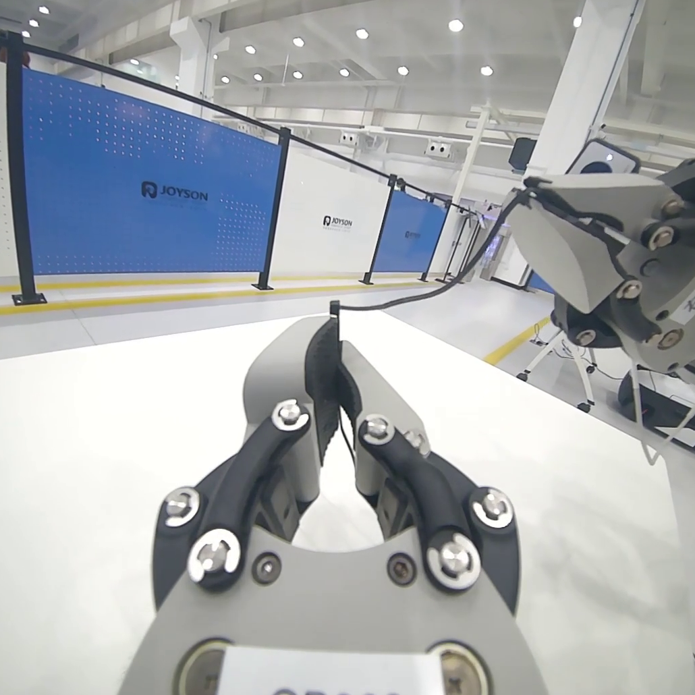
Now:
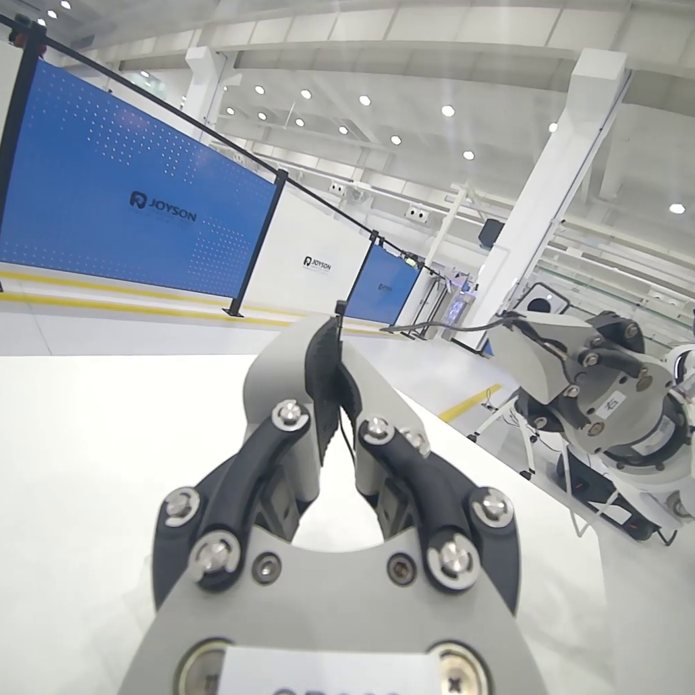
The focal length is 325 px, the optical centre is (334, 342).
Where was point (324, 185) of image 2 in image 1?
[334, 137]
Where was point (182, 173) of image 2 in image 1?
[186, 153]
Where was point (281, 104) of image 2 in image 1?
[275, 60]
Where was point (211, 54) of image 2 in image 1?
[194, 24]
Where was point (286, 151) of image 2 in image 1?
[289, 109]
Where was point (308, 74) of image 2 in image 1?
[297, 19]
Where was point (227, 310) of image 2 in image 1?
[256, 284]
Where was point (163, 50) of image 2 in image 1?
[147, 32]
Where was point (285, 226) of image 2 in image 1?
[298, 188]
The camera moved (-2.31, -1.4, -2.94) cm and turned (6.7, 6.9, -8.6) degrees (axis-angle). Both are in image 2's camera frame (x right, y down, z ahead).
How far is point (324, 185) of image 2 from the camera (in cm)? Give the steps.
In image 1: (334, 137)
Lens distortion: small
With the camera's turn undone = (334, 137) rotated by (-6.7, -6.9, 8.6) degrees = (322, 186)
Shift in x = 322 - 324 = -2 px, too small to triangulate
Depth by eye: about 587.4 cm
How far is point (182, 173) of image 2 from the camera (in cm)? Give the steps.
In image 1: (186, 153)
Lens distortion: small
With the camera's turn undone = (186, 153) rotated by (-6.7, -6.9, 8.6) degrees = (175, 170)
Shift in x = 175 - 182 = -7 px, too small to triangulate
Depth by eye: about 183.3 cm
